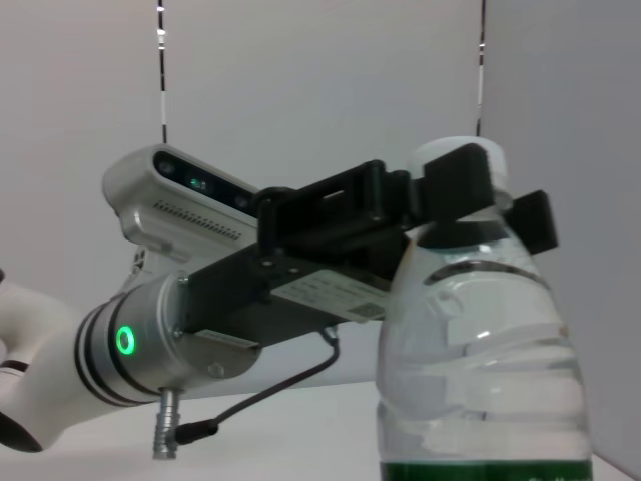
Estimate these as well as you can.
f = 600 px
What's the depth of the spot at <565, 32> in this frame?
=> It's 0.642 metres away.
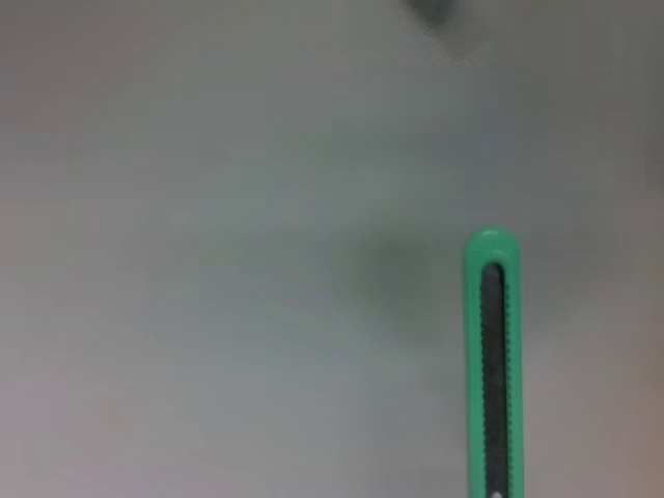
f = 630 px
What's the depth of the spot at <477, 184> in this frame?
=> It's 0.244 metres away.
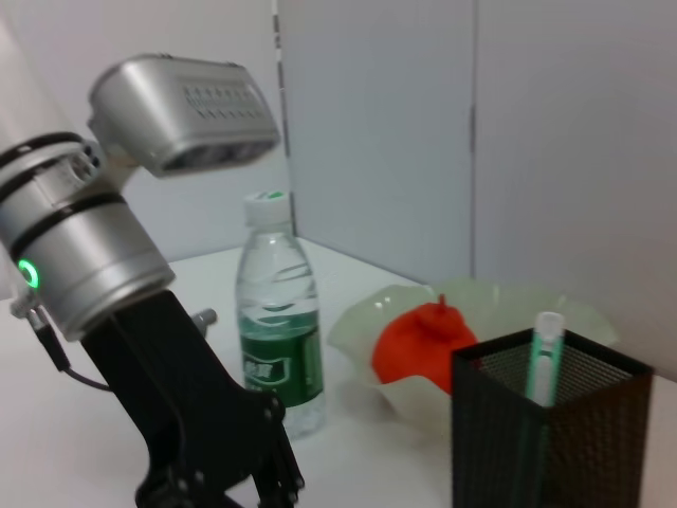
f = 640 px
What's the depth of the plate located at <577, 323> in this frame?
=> It's 0.527 metres away.
